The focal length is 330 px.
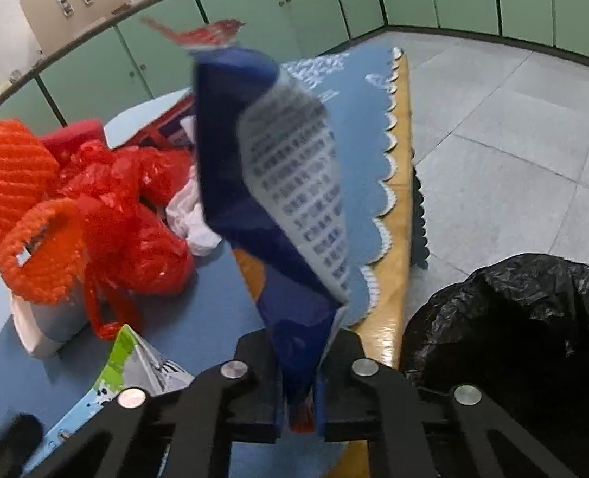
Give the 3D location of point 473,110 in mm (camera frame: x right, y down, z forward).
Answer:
(706, -497, 1107)

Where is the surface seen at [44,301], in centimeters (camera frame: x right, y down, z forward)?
(-13.1, 3.5, 13.6)

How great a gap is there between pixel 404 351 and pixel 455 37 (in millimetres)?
2253

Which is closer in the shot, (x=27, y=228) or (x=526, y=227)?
(x=27, y=228)

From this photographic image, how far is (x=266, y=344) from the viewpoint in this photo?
0.09 meters

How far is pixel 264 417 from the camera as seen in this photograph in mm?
69

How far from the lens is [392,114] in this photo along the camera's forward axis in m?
0.28

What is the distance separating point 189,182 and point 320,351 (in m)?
0.19

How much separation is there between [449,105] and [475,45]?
0.89m

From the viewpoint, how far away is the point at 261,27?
160.6 centimetres

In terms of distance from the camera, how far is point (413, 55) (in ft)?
5.47

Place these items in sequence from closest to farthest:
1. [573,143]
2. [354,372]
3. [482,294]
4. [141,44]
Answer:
[354,372] → [482,294] → [573,143] → [141,44]

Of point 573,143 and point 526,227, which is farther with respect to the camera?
point 573,143

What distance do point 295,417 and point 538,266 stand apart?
37.2 cm

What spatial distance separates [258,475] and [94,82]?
5.563 feet

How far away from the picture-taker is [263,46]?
5.518ft

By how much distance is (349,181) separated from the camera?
21.5 cm

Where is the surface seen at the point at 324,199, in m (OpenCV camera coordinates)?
(0.006, -0.008, 0.065)

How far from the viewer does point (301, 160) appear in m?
0.06

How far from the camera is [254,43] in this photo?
1636 mm

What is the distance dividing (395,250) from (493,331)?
0.832 ft

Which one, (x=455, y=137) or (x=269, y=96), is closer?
(x=269, y=96)

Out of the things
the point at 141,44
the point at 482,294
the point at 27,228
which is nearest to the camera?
the point at 27,228
